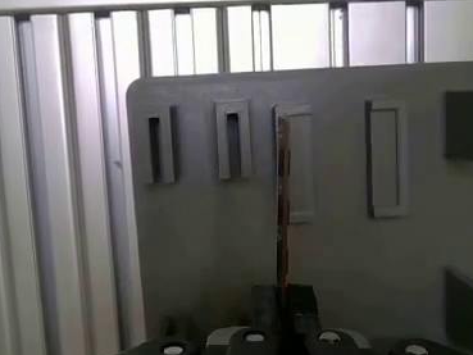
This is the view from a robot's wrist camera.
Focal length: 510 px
What is the longest dimension of the grey slot block at [387, 131] in inches? Just the number.
2.3
Jaw opening for the grey slot block at [387, 131] in inches? Just the number.
0.8
What depth does the camera see the grey slot block at [387, 131] at in inches? Just the number.
9.8
